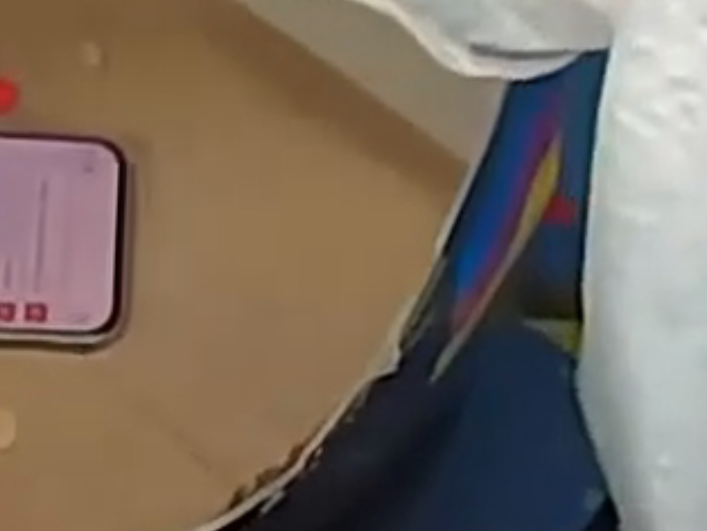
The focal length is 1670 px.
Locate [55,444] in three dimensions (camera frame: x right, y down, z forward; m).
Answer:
(-0.089, 0.053, 0.497)

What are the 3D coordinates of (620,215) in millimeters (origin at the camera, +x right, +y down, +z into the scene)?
(59, -11, 379)

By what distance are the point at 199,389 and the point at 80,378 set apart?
37 mm

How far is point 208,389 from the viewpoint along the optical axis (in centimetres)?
51.4

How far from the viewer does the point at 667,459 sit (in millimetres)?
410

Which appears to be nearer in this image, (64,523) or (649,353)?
(649,353)

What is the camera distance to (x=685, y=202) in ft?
1.20

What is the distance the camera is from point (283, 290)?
1.761 feet

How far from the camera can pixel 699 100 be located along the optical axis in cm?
35.1

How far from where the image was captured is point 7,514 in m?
0.49

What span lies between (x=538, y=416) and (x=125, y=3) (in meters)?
0.71

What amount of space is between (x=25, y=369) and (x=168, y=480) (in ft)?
0.18

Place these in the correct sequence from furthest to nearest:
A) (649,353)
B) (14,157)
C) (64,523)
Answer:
(14,157) > (64,523) > (649,353)

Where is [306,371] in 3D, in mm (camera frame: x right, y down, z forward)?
(-15, 33, 521)

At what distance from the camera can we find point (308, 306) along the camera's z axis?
531 millimetres

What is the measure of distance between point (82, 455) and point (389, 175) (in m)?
0.14

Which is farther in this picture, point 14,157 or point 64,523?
point 14,157

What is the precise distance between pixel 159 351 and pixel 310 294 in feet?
0.17

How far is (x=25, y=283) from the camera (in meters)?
0.51

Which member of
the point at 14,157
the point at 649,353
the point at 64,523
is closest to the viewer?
the point at 649,353

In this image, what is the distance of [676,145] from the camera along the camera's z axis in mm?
360

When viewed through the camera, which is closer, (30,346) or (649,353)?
(649,353)

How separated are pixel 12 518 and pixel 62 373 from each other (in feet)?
0.15
